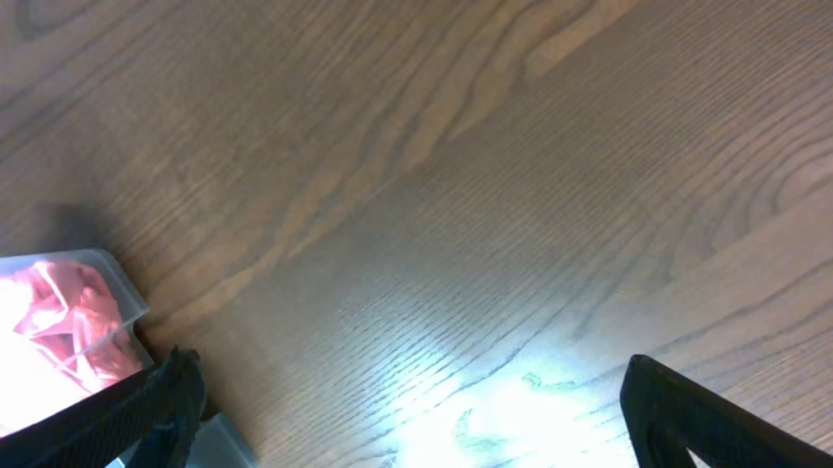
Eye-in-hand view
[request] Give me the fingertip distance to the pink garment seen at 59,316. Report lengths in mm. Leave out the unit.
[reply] 299
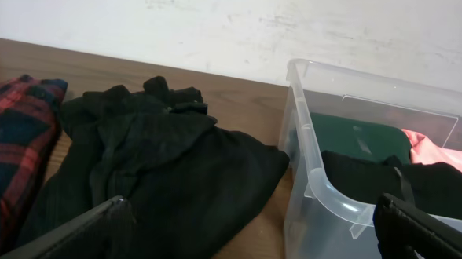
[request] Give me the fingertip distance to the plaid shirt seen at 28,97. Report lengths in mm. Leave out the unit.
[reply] 363
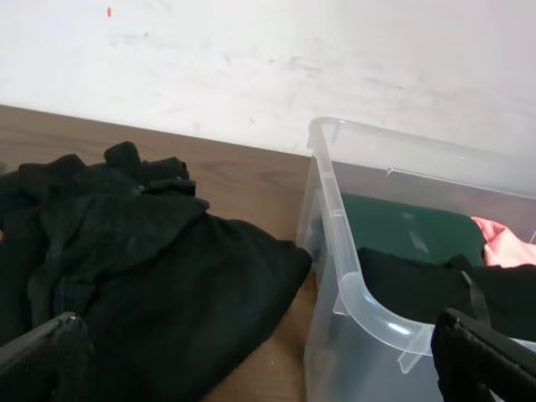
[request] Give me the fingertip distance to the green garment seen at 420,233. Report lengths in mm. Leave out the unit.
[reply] 289
